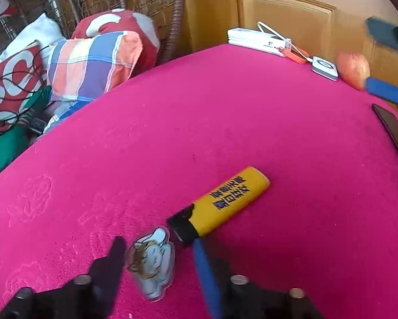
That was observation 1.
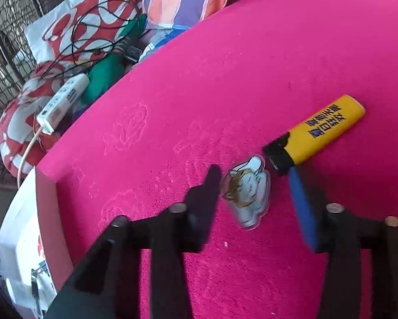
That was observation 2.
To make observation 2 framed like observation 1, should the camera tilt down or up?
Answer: up
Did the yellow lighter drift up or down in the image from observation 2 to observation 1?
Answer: down
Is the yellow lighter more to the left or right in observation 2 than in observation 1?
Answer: right
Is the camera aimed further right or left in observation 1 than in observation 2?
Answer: right
